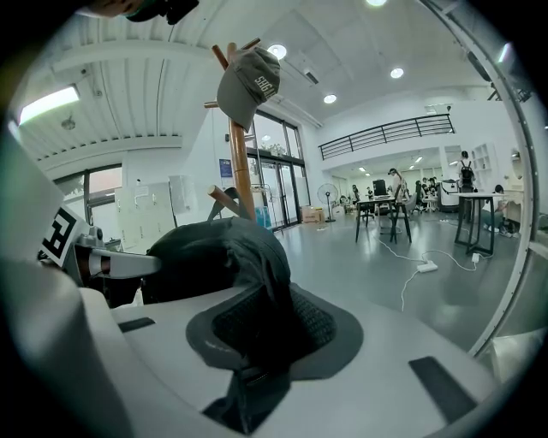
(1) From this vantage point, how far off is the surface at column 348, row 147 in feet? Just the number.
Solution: 15.2
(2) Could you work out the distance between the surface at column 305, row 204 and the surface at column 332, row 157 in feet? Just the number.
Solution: 8.4
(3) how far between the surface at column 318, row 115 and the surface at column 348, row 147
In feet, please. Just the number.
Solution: 6.5
